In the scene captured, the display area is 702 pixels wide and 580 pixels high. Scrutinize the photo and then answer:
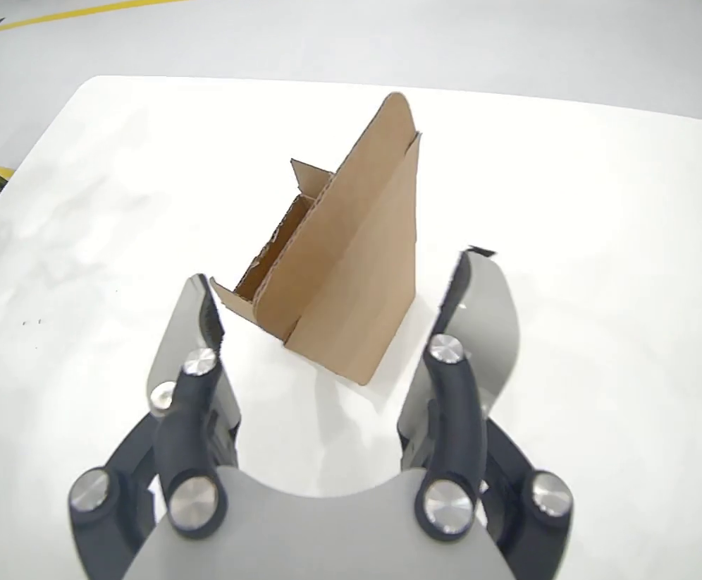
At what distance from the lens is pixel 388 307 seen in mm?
208

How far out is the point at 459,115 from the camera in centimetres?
30.5

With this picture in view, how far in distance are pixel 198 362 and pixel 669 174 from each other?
34.4 cm

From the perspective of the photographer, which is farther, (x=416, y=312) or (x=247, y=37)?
(x=247, y=37)

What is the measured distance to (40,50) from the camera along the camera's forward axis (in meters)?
1.897

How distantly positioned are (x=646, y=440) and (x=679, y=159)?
21.3 cm

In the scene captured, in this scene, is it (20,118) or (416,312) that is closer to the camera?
(416,312)

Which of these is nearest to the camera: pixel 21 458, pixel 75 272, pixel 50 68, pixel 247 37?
pixel 21 458

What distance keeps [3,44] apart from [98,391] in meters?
3.622

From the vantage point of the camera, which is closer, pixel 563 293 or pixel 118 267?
pixel 563 293

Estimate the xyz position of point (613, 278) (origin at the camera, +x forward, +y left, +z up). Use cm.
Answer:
(23.3, -18.0, 0.7)

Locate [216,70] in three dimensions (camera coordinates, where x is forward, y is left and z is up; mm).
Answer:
(1418, 619, 991)

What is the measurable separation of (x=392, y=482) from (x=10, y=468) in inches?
15.53

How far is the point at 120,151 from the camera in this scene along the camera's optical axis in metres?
0.381

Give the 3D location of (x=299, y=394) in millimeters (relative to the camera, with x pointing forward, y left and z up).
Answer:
(249, 41, -77)

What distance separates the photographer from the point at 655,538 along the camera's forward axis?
7.13 inches

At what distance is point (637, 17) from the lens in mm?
1089

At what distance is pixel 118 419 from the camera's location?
0.268 m

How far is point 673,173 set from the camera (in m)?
0.247

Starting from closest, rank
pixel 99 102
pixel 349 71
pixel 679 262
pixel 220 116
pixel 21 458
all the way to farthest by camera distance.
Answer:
pixel 679 262, pixel 21 458, pixel 220 116, pixel 99 102, pixel 349 71

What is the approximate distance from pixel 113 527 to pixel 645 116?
1.328 ft

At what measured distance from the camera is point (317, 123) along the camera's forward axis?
0.336 m

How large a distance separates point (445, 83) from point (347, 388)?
123.7cm
